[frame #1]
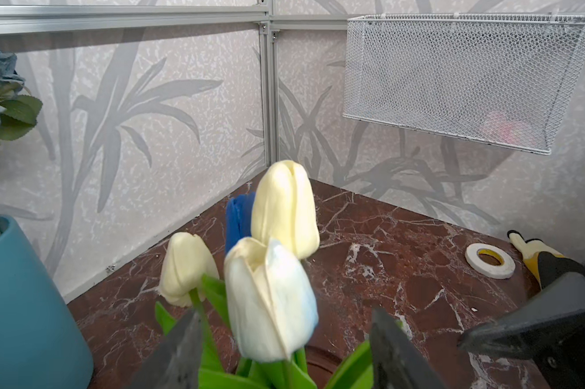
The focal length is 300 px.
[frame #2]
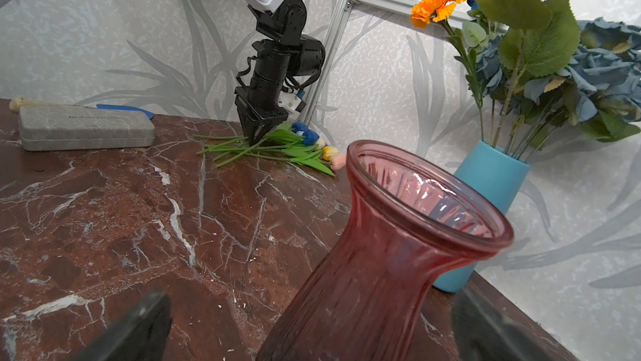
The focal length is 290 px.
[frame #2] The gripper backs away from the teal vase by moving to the left.
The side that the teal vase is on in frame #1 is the left.
